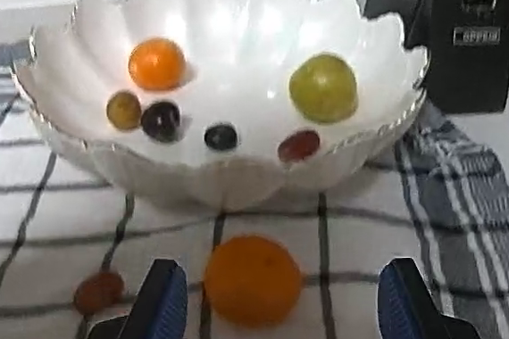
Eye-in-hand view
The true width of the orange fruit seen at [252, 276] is 4.6 centimeters.
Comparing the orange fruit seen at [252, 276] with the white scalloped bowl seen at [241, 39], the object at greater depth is the white scalloped bowl.
